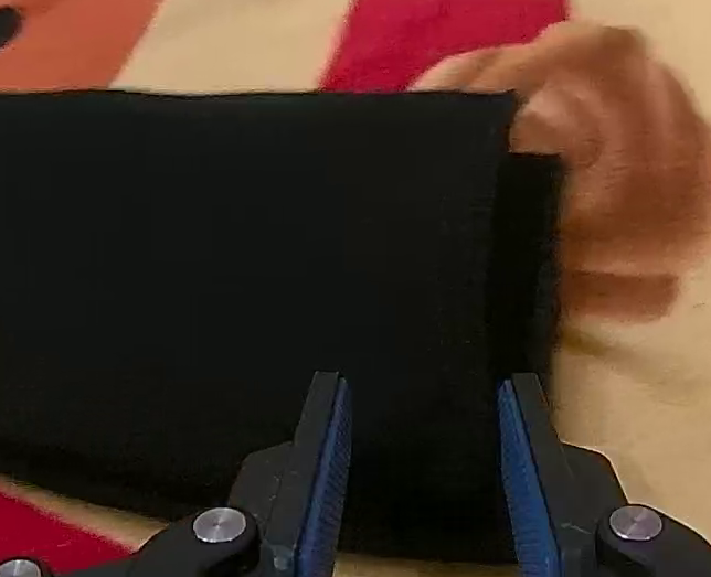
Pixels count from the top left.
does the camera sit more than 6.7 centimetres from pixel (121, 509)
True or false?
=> true
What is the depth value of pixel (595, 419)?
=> 14.6 centimetres
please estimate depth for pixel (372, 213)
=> 14.4 centimetres
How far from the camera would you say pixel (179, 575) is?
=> 7.2 centimetres
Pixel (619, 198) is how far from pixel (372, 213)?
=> 8.2 centimetres
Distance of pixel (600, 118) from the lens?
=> 20.3 centimetres
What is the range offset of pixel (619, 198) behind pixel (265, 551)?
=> 10.4 centimetres
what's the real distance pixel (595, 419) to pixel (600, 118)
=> 10.5 centimetres
